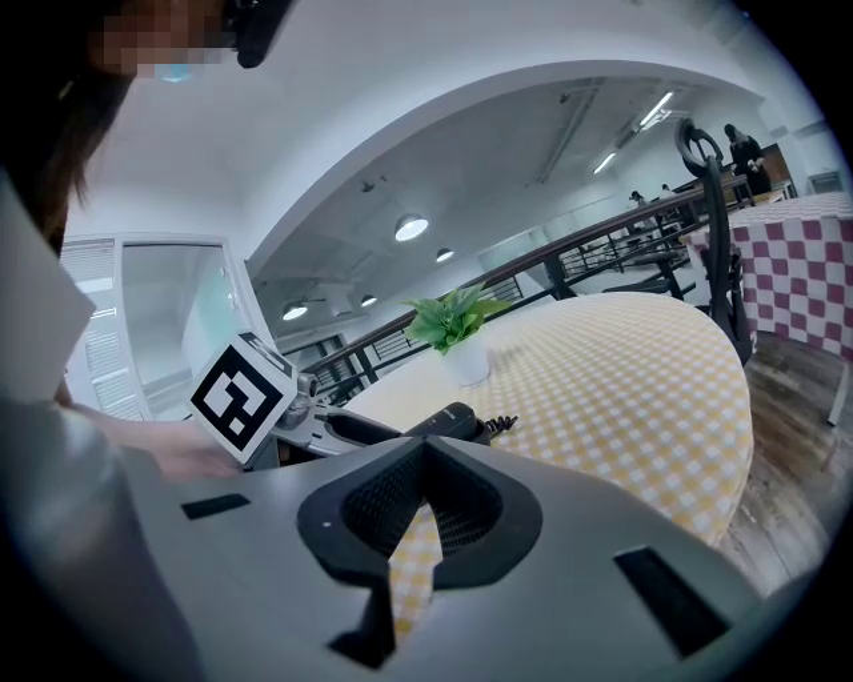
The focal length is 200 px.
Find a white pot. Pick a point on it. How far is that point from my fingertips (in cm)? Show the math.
Where the fingertips would meet: at (412, 433), depth ~ 10.7 cm
White pot: at (467, 361), depth ~ 37.7 cm
Ahead = object depth - fingertip depth = 37.7 - 10.7 = 27.0 cm
Right of the fingertips ~ 8.7 cm
Down from the fingertips ~ -1.0 cm
Distance = sqrt(ahead**2 + right**2 + down**2) = sqrt(27.0**2 + 8.7**2 + (-1.0)**2) = 28.4 cm
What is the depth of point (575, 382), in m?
0.235
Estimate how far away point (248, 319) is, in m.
1.312
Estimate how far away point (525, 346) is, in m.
0.440
